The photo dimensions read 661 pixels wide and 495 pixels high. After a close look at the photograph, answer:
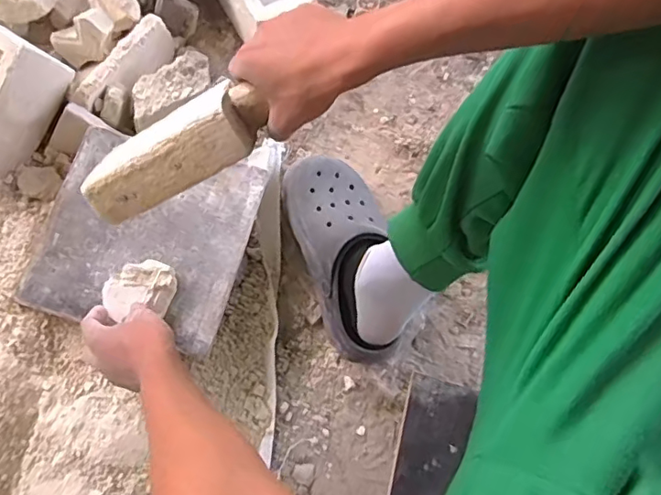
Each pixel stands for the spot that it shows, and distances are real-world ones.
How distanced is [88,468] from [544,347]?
46.7 centimetres

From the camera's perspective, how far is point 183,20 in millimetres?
792

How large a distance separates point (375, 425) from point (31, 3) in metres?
0.72

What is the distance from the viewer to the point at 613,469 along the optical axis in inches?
13.70

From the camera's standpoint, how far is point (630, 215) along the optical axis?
387mm

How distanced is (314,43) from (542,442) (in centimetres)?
30.9

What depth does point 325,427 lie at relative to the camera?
26.46 inches

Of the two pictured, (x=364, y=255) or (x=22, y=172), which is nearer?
(x=364, y=255)

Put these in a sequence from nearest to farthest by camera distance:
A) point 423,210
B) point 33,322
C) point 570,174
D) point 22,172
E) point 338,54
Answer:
1. point 338,54
2. point 570,174
3. point 423,210
4. point 33,322
5. point 22,172

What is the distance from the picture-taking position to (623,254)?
1.277 feet

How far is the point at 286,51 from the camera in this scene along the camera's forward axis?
0.40 metres

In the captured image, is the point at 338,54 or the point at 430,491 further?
the point at 430,491

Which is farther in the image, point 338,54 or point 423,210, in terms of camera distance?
point 423,210

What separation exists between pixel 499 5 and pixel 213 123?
0.21 metres

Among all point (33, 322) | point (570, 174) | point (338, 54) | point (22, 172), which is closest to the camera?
point (338, 54)

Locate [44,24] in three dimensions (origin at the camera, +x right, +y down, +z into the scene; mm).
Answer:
(-421, -329, 755)

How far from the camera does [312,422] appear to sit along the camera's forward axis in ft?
2.20

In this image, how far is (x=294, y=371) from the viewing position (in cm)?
69.0

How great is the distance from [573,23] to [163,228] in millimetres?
489

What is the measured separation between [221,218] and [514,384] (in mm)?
389

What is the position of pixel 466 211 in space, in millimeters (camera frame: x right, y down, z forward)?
(118, -32, 500)

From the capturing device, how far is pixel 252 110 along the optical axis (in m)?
0.44

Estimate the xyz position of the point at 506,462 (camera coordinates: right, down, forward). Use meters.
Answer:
(0.114, 0.141, 0.375)
